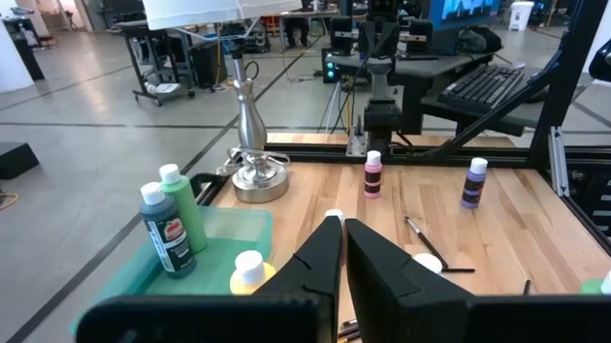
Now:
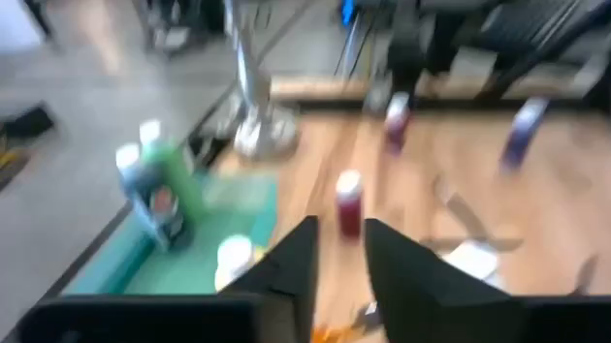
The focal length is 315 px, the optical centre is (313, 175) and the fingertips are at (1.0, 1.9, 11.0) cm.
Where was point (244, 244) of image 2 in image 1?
[257, 256]
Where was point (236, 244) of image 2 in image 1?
[250, 256]
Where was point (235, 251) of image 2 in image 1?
[247, 261]
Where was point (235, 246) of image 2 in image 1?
[249, 258]
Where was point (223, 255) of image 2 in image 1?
[237, 264]
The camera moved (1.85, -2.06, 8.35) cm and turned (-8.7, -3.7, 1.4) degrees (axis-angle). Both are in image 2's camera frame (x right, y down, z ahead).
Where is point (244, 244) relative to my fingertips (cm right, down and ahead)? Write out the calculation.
In image 1: (257, 256)
Lens distortion: small
With the camera's turn undone = (257, 256) rotated by (8.7, 3.7, -1.4) degrees = (280, 207)
Disparity in y = 207 − 244 = -37 px
Pixels from centre = 207 − 175 = 32 px
Depth = (focal length × move down − pixels from centre × move ahead) ÷ disparity = (315 × (-2.06) − 32 × 8.35) ÷ (-37) = (-648.9 − 267.2) ÷ (-37) = -916.1 ÷ (-37) = 24.8 cm
Right of the camera = (x − centre x) × depth ÷ focal length = (244 − 313) × 24.8 ÷ 315 = -5.4 cm
Down from the camera = (y − centre y) × depth ÷ focal length = (244 − 175) × 24.8 ÷ 315 = 5.4 cm
Offset = (right, down, depth) − fingertips = (-5.4, 5.4, 24.8) − (1.0, 1.9, 11.0) = (-6.4, 3.5, 13.8) cm
Would closing now pinch that exact spot? no
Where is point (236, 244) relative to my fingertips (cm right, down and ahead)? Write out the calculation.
In image 1: (250, 256)
Lens distortion: small
With the camera's turn undone = (250, 256) rotated by (8.7, 3.7, -1.4) degrees = (274, 207)
Disparity in x = 274 − 236 = 38 px
Pixels from centre = 274 − 313 = -39 px
Depth = (focal length × move right − pixels from centre × move ahead) ÷ disparity = (315 × 1.85 − (-39) × 8.35) ÷ 38 = (582.75 − (-325.65)) ÷ 38 = 908.4 ÷ 38 = 23.9 cm
Right of the camera = (x − centre x) × depth ÷ focal length = (236 − 313) × 23.9 ÷ 315 = -5.8 cm
Down from the camera = (y − centre y) × depth ÷ focal length = (244 − 175) × 23.9 ÷ 315 = 5.2 cm
Offset = (right, down, depth) − fingertips = (-5.8, 5.2, 23.9) − (1.0, 1.9, 11.0) = (-6.8, 3.3, 12.9) cm
Would closing now pinch that exact spot? no
